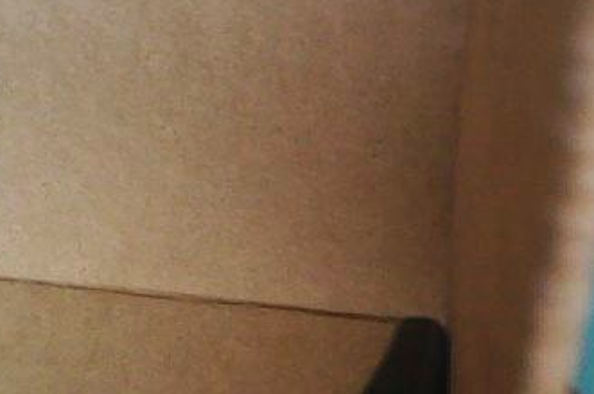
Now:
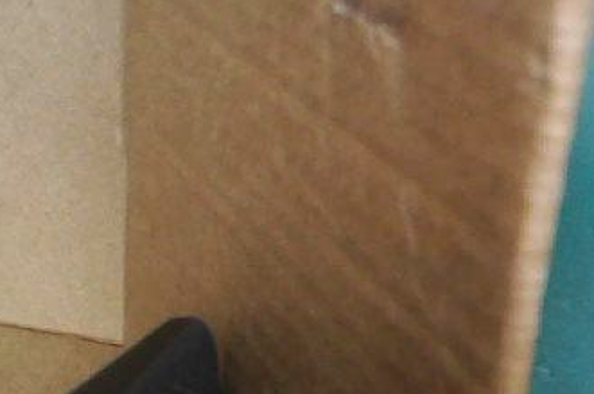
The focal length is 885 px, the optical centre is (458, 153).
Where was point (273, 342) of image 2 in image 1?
moved
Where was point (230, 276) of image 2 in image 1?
moved
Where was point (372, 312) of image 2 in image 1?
moved
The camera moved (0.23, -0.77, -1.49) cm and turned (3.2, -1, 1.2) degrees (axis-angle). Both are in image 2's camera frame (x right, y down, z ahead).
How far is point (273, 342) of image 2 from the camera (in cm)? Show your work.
In image 1: it moved, so can't triangulate
Depth by eye ≈ 12.0 cm
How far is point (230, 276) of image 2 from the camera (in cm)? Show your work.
In image 1: it moved, so can't triangulate
Depth by eye ≈ 13.0 cm
